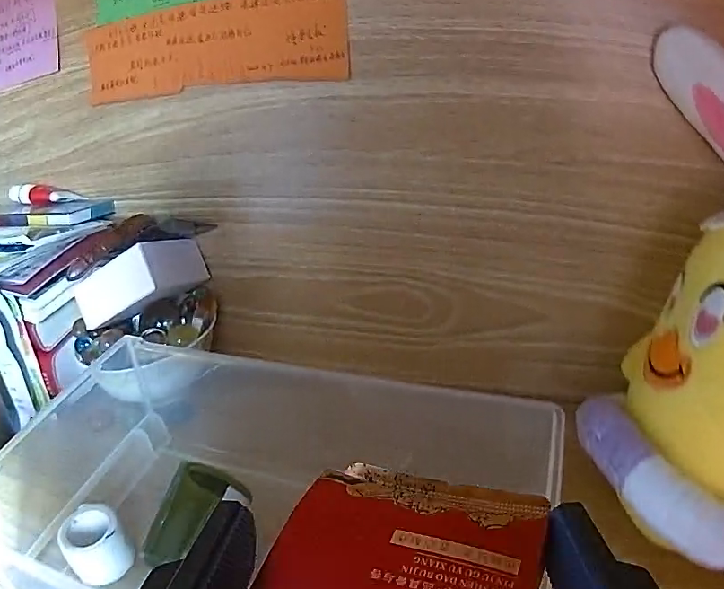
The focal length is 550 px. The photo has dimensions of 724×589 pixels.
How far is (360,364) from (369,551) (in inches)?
12.04

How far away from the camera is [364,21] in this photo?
0.305 m

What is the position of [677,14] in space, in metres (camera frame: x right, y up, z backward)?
(0.169, 0.164, -0.245)

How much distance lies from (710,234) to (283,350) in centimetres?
30.7

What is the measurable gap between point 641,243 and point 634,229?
10 millimetres

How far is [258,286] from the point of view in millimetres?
406

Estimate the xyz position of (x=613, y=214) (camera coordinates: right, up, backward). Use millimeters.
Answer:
(150, 52, -309)

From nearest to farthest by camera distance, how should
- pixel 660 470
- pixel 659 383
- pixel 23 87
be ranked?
1. pixel 660 470
2. pixel 659 383
3. pixel 23 87

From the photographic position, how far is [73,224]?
37.3cm

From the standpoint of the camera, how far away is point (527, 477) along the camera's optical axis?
0.265 m

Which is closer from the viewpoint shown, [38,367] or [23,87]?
[38,367]

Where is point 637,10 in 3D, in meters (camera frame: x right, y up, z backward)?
(0.147, 0.165, -0.253)

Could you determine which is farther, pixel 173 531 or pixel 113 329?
pixel 113 329

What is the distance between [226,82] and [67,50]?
0.153 meters

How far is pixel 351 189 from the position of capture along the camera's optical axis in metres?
0.356

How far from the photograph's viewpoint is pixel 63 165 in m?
0.414

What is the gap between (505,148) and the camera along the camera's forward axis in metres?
0.314

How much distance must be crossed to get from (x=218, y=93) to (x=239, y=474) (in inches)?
9.77

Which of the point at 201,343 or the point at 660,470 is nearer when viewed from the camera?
the point at 660,470

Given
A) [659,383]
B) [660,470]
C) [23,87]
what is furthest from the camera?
[23,87]

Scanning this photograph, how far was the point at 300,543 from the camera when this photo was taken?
10.3cm

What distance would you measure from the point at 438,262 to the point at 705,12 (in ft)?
0.764

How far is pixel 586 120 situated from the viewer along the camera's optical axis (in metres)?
0.292
